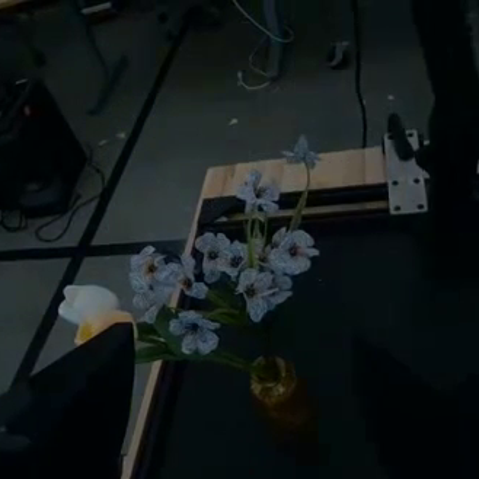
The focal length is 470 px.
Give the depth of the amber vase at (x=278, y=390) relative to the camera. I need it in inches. 19.2 in.
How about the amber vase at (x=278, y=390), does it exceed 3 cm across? Yes.
